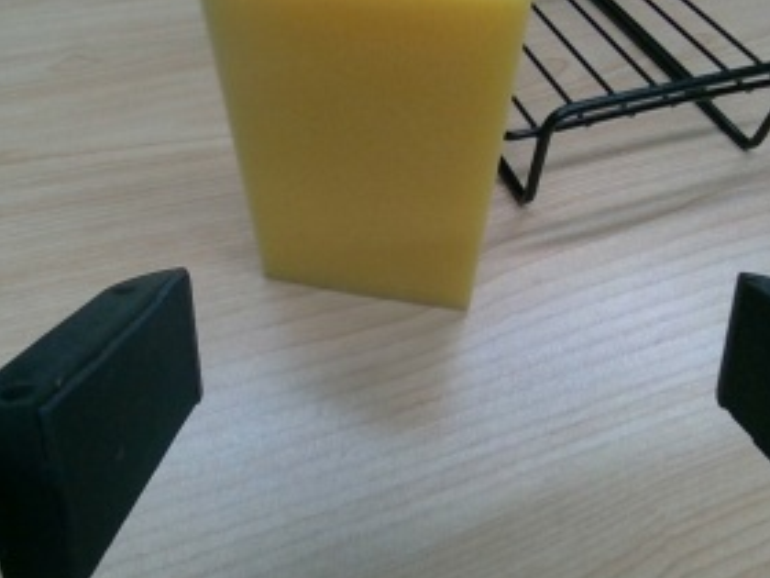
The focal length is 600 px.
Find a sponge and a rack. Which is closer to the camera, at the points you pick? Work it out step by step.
Sponge: at (369, 111), depth ≈ 13.8 cm
Rack: at (675, 56), depth ≈ 29.2 cm
Depths: 13.8 < 29.2
Closer: sponge
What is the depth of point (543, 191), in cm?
23.1
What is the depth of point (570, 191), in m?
0.231
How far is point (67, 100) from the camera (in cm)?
25.2
